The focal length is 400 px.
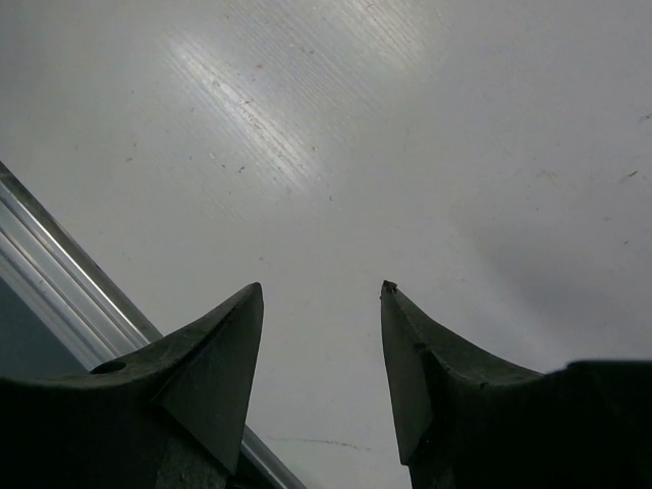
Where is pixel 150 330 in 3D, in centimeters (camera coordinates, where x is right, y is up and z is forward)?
(-18.0, -8.6, 38.9)

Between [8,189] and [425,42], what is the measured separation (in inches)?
16.19

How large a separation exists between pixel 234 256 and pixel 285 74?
0.15 m

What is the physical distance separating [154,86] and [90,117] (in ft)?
0.24

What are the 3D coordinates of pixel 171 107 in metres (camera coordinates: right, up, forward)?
(-0.133, 0.111, 0.326)

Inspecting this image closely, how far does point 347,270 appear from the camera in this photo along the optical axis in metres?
0.32

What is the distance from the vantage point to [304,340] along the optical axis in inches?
13.58

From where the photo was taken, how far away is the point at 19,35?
348 millimetres

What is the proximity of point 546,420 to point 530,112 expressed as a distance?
0.866 ft

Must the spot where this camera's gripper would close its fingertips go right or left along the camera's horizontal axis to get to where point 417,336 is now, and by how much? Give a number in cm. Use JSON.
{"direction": "right", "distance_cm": 2.5}

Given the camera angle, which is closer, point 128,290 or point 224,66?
point 224,66

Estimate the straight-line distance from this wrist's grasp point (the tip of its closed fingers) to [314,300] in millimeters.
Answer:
186

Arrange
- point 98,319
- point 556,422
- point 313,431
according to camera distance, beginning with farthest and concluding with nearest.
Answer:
point 98,319
point 313,431
point 556,422

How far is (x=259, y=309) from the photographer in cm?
14.5

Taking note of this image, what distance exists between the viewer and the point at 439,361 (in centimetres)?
7.8

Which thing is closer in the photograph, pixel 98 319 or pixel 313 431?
pixel 313 431

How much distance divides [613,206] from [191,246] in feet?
1.06

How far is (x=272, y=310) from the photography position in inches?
13.60

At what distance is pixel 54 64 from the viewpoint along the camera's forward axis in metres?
0.35

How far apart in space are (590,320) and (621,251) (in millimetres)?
52

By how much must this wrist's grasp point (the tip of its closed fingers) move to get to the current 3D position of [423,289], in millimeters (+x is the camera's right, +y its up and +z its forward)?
(73, -17, 156)

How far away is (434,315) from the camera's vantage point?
307mm

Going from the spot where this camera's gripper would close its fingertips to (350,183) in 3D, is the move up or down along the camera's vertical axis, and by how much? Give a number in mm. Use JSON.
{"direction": "up", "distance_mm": 62}

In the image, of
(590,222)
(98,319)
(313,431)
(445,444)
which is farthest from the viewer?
(98,319)

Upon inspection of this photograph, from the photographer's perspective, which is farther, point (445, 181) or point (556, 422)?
point (445, 181)

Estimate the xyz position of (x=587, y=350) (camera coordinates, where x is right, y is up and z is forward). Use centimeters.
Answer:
(18.0, -7.7, 28.3)

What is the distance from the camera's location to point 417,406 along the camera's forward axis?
0.270 ft
